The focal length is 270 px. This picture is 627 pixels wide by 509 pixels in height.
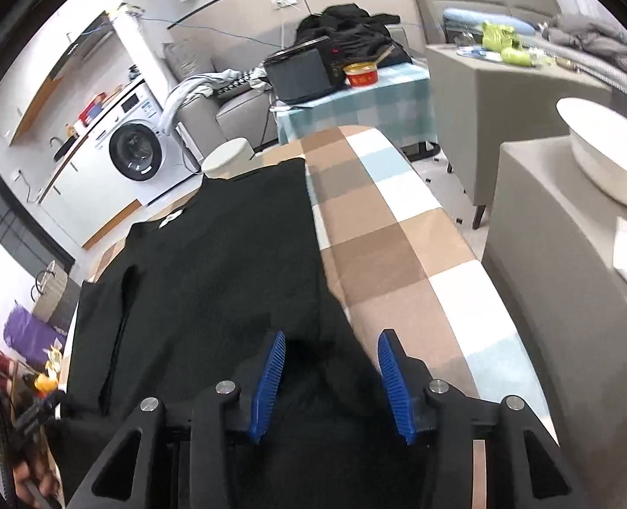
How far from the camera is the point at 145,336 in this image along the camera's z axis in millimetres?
257

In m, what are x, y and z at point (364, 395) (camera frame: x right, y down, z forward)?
(0.032, 0.090, 0.148)

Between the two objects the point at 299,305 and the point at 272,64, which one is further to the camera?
the point at 272,64

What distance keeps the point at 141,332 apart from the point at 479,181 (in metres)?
0.79

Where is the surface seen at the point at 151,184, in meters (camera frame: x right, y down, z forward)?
(-1.440, -0.636, 1.960)

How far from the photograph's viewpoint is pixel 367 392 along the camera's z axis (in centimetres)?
14.9

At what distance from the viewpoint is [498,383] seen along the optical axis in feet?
0.42

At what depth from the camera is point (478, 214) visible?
69.9 cm

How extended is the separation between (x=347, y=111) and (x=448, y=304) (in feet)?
3.01

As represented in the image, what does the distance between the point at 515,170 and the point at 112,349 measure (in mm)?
506

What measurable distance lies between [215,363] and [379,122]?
0.99m

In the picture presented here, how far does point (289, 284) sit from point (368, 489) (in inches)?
6.76

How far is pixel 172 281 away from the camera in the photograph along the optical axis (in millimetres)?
299

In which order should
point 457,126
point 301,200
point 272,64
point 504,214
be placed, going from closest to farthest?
point 504,214 → point 301,200 → point 457,126 → point 272,64

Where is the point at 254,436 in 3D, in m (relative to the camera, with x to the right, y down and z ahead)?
(-0.018, 0.052, 0.062)

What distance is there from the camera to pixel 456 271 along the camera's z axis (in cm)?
19.1

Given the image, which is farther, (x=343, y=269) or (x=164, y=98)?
(x=164, y=98)

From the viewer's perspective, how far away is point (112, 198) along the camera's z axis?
2.06 m

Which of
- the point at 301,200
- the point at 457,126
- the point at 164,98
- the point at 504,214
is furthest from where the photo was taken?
the point at 164,98

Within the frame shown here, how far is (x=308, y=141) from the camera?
0.44m

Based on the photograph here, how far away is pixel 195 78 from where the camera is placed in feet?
4.52

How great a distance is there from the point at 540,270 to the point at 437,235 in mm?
109

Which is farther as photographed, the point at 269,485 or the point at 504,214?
the point at 504,214
